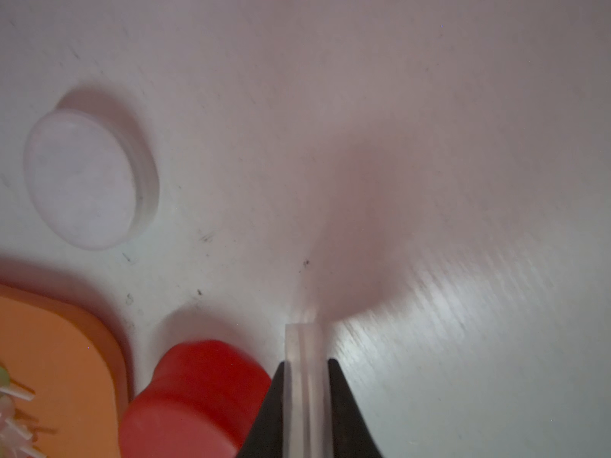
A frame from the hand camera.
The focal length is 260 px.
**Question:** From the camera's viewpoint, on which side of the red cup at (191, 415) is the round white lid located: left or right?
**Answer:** left

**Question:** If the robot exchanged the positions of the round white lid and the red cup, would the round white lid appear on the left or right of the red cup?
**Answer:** right

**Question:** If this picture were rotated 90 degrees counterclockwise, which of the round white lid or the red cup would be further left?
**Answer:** the round white lid

